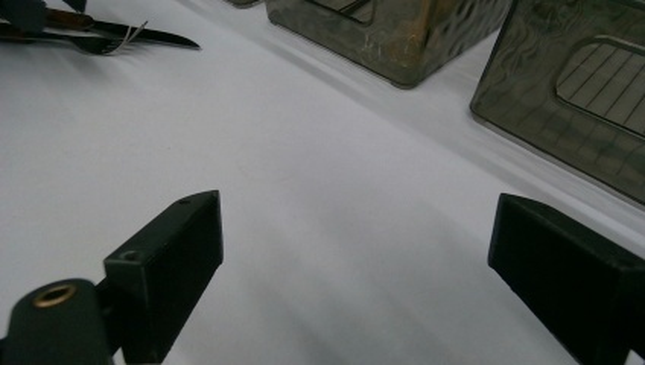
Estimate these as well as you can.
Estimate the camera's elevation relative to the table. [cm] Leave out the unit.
13.3
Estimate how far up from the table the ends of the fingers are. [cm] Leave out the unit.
4.1
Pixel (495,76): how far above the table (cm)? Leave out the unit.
2.9
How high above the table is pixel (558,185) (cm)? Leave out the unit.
0.0
